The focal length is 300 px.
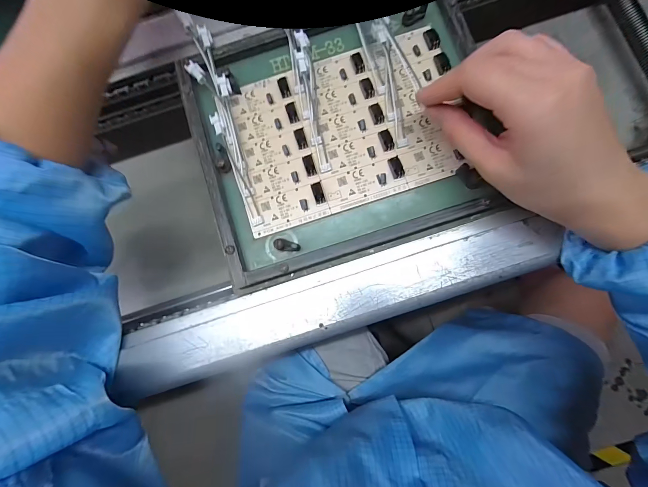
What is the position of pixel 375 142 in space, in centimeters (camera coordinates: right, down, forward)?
(4.2, -8.3, 24.9)

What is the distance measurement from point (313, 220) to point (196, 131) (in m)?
0.121

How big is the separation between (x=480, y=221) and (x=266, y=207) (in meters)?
0.168

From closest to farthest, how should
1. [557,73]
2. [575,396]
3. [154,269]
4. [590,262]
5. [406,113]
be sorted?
[557,73]
[590,262]
[406,113]
[154,269]
[575,396]

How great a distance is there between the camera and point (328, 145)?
9.89 inches

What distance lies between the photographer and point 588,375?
0.444 meters

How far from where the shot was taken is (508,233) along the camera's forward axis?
0.226 metres

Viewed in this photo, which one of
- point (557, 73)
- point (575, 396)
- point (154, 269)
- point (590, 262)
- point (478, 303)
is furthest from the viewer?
point (478, 303)

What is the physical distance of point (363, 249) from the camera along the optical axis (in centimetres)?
23.4

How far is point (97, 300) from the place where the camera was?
0.204 meters

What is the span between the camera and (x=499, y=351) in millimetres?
455

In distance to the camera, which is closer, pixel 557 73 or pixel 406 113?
pixel 557 73

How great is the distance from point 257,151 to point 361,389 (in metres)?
0.334

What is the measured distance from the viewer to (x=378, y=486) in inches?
8.88

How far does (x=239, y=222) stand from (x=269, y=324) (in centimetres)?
8.6

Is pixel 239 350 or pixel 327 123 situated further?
pixel 327 123

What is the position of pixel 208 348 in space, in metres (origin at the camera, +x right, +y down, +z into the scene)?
(-0.086, 0.079, 0.229)

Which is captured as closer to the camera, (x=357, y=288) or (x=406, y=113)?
(x=357, y=288)

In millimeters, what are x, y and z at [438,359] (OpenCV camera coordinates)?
(167, 168, 443)

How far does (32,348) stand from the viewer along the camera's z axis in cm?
17.8

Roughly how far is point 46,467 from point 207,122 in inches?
9.55

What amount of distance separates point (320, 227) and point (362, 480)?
190 millimetres

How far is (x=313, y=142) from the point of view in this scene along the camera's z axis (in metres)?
0.249
